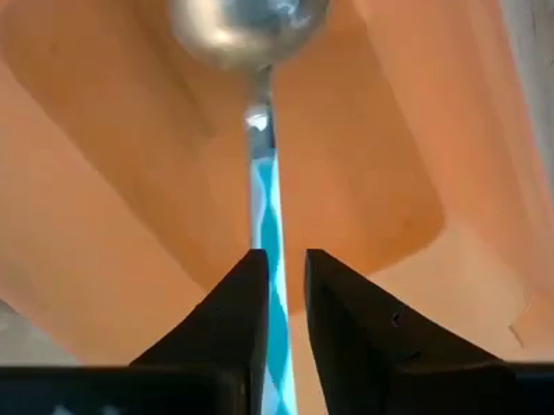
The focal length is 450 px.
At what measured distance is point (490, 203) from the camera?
195mm

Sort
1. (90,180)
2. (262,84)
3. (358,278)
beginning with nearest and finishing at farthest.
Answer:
(358,278)
(262,84)
(90,180)

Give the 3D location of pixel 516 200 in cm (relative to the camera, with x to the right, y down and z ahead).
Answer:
(10.1, -0.3, 19.7)

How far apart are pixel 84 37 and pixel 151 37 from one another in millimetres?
21

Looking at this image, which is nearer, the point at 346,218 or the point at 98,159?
the point at 98,159

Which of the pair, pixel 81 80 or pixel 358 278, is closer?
pixel 358 278

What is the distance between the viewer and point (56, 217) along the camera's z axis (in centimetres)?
17.1

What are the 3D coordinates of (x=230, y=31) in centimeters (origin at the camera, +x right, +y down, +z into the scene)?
(-1.3, -4.9, 12.4)

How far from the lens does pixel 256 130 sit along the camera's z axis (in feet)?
0.454

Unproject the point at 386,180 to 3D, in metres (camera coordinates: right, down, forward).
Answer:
(0.044, -0.011, 0.184)

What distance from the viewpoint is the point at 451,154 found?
18.1 cm

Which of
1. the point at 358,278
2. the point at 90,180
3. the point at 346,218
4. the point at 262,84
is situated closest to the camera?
the point at 358,278

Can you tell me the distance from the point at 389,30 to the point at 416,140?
4.4cm

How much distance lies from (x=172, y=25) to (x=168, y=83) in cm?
2.6

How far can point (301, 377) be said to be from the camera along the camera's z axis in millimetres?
238

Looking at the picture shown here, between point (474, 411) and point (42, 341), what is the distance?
204mm

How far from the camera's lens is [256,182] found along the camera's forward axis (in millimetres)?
136

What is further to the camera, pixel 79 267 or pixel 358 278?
pixel 79 267

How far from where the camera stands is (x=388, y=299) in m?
0.081

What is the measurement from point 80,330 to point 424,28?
0.187 metres

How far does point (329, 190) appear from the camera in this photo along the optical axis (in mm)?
183

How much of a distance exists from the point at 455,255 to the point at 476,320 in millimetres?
48

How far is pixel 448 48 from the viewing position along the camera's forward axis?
159 mm
